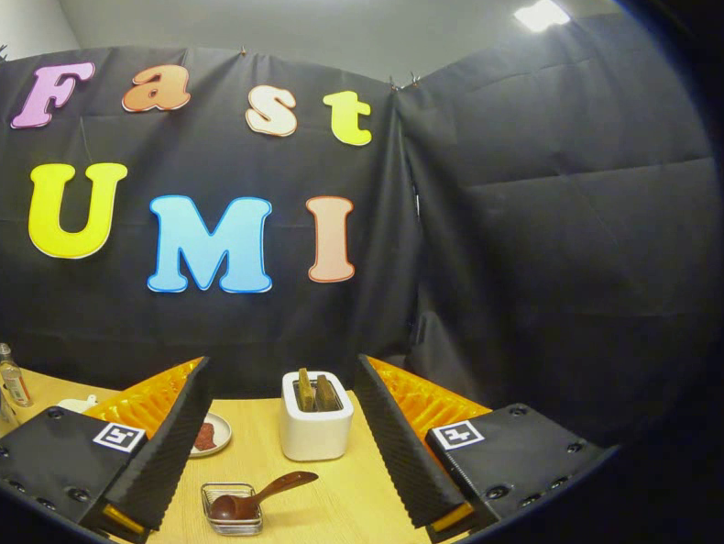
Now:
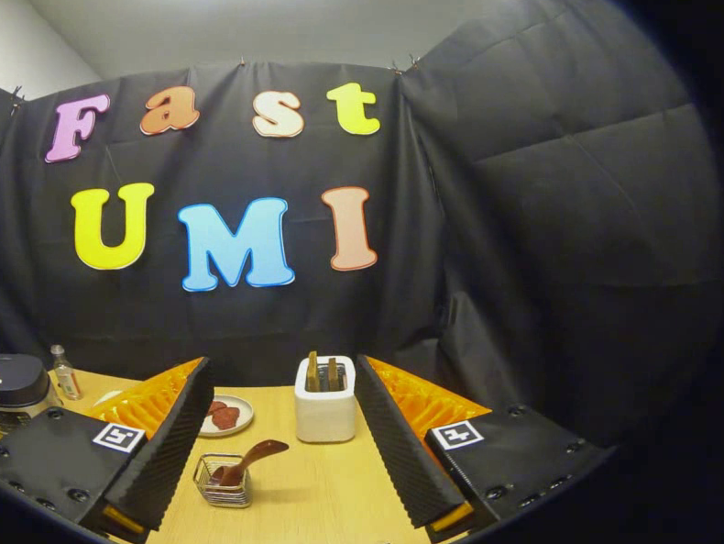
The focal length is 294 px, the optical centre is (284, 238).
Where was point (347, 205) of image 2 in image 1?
[331, 215]
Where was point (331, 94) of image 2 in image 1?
[327, 99]
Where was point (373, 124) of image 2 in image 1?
[365, 135]
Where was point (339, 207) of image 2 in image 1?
[322, 216]
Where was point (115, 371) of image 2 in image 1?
[68, 375]
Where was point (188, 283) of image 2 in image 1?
[154, 282]
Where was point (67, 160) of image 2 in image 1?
[34, 128]
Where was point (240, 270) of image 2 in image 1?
[214, 272]
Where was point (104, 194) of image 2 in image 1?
[69, 170]
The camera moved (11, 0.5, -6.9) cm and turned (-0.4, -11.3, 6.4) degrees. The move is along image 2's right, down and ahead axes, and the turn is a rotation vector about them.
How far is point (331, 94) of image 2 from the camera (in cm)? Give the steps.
Same point in image 1: (327, 99)
Lens distortion: too large to triangulate
Depth ≈ 104.4 cm
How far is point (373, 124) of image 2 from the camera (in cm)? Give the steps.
Same point in image 1: (365, 135)
Lens distortion: too large to triangulate
Depth ≈ 102.9 cm
